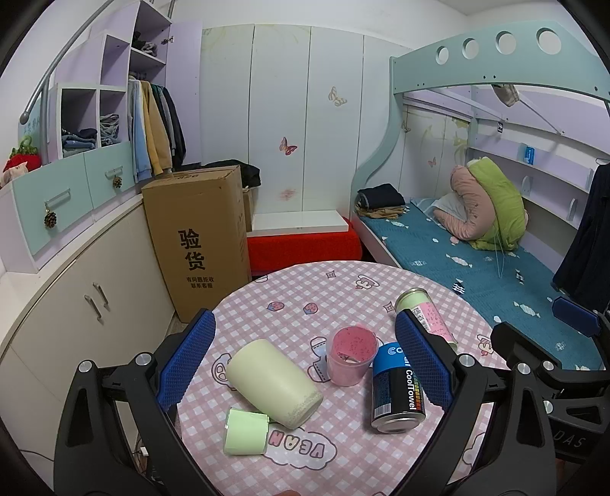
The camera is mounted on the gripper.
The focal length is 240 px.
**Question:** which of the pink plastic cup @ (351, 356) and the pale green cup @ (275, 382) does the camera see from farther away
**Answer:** the pink plastic cup

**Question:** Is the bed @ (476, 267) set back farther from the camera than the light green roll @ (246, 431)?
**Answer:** yes

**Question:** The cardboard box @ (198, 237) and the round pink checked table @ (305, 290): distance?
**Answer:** 72.9 centimetres

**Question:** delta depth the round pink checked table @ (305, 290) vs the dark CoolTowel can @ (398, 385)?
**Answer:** 25.9 centimetres

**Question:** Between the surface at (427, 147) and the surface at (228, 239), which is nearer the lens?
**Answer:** the surface at (228, 239)

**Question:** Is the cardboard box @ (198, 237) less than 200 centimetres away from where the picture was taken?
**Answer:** yes

